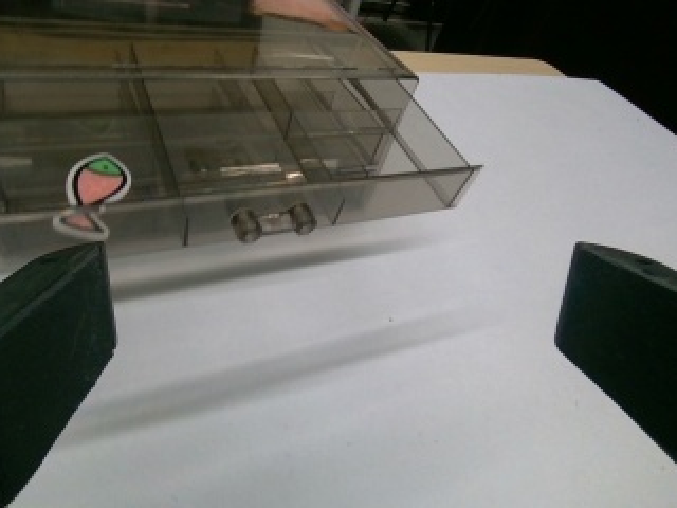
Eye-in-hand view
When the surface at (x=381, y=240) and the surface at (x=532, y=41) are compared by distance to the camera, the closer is the surface at (x=381, y=240).
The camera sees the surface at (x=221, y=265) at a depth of 274mm.
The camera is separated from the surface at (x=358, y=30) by 306mm.
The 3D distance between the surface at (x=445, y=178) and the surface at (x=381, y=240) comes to 101mm.
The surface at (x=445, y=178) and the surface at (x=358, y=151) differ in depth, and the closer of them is the surface at (x=445, y=178).
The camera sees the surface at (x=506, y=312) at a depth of 311mm.
